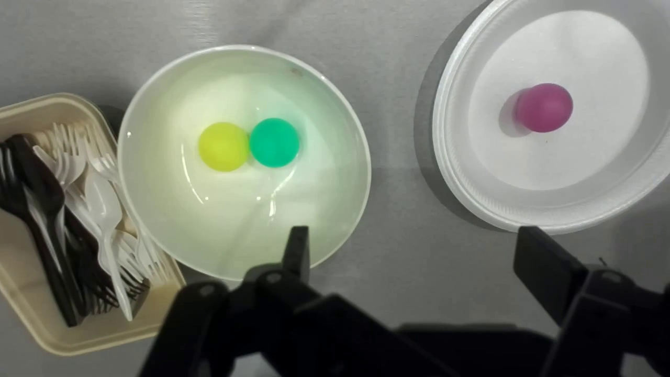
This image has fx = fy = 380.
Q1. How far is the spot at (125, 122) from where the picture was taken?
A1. Roughly 10.8 inches.

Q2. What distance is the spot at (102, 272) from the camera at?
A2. Roughly 14.0 inches.

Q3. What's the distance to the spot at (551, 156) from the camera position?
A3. Roughly 13.7 inches.

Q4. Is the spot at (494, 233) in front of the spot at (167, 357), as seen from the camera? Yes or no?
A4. No.

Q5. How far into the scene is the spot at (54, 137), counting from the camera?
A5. Roughly 12.7 inches.

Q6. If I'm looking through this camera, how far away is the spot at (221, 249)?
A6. Roughly 12.5 inches.

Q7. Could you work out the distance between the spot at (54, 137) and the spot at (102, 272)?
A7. Roughly 5.0 inches.

